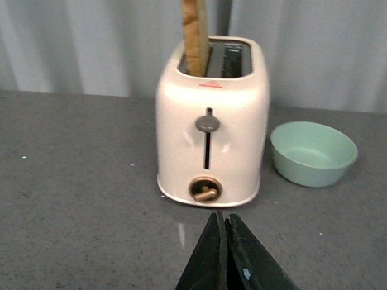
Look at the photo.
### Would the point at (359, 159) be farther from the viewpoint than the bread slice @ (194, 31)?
Yep.

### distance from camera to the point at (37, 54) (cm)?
Roughly 66.3 cm.

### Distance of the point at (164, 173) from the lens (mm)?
Roughly 396 mm.

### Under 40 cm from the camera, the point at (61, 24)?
Nope.

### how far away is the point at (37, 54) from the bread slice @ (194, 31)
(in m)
Roughly 0.434 m.

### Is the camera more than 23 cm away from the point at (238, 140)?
Yep.

